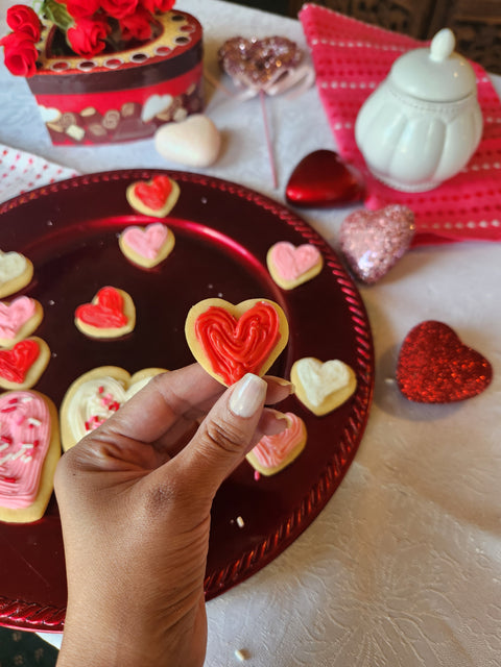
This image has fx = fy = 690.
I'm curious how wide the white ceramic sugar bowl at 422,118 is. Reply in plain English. The white ceramic sugar bowl at 422,118 is roughly 8.7 cm across.
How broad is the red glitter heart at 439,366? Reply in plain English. Measured across, the red glitter heart at 439,366 comes to 6.4 cm.
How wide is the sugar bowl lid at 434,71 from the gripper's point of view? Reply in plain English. The span of the sugar bowl lid at 434,71 from edge to edge is 5.9 cm.
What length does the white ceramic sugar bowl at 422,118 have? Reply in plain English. From one end to the other, the white ceramic sugar bowl at 422,118 is roughly 12.2 cm.
